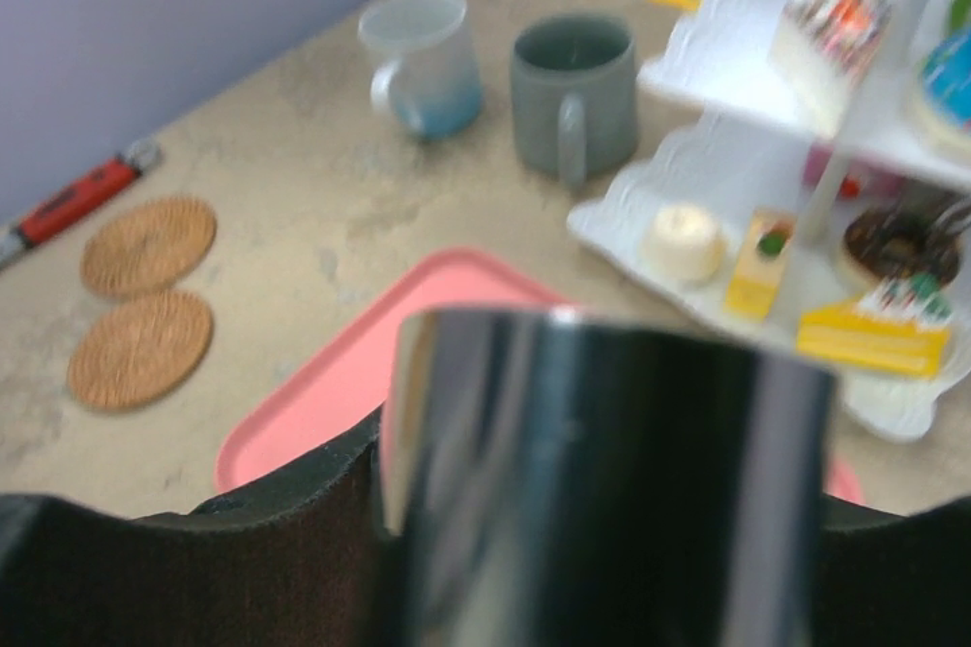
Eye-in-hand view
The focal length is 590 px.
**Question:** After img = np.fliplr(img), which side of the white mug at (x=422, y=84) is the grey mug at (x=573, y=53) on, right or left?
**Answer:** left

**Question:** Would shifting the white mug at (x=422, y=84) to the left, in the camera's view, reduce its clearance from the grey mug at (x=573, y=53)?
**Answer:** no

